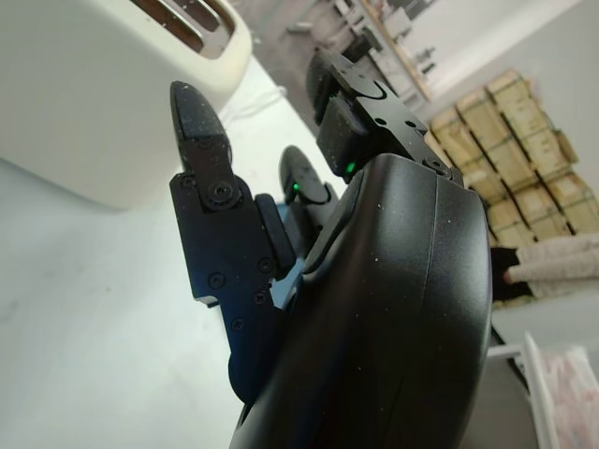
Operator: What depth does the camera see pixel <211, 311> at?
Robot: 269 mm
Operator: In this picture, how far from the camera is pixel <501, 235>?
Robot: 2879 mm
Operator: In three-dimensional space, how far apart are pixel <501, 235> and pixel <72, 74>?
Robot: 3555 mm
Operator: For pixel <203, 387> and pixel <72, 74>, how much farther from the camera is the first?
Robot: 84 mm
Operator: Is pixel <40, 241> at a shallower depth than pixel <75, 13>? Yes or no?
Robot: no
